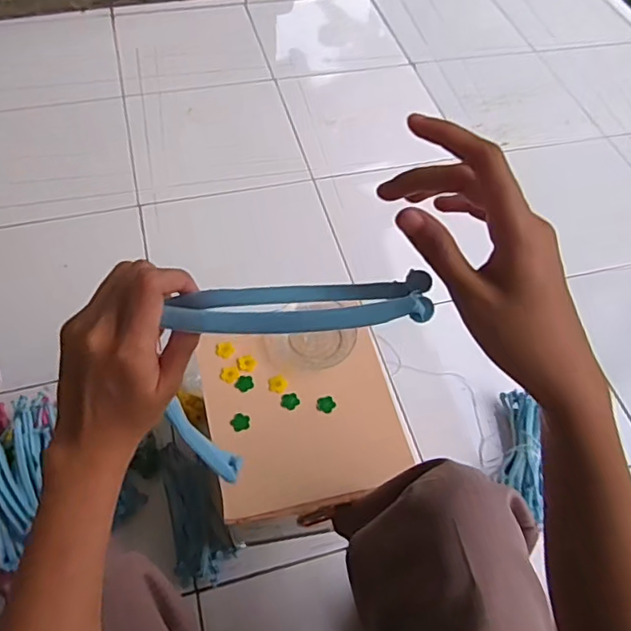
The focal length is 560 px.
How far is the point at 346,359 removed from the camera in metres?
0.738

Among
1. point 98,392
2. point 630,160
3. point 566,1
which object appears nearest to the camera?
point 98,392

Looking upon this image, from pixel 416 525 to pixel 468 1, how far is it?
1681mm

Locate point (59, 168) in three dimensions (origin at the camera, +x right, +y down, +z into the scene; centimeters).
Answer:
(-57.0, -32.7, 124.2)

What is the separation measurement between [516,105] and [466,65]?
6.25 inches

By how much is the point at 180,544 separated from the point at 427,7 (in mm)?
1617

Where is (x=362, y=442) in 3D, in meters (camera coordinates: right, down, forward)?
(0.057, 0.157, 0.685)

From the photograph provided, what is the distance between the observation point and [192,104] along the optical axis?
135.3 cm

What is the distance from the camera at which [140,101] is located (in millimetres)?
1341

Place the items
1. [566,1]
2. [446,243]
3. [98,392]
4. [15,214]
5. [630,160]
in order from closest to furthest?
1. [446,243]
2. [98,392]
3. [15,214]
4. [630,160]
5. [566,1]

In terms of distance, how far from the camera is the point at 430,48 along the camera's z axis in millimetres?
1516

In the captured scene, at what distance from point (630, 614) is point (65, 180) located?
125.9cm

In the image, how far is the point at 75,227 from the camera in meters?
1.162

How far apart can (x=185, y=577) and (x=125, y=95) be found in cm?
110.6

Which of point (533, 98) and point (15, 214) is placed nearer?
point (15, 214)

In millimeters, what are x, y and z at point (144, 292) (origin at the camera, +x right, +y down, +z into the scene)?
(-88, -12, 286)

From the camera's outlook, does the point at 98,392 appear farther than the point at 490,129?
No

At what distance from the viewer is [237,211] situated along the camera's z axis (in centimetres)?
121.4

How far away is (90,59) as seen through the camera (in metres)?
1.438

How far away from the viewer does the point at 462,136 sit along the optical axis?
0.258 meters

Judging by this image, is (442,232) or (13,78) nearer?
(442,232)

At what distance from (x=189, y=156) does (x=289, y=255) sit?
12.81 inches

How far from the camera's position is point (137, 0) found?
158.5 centimetres
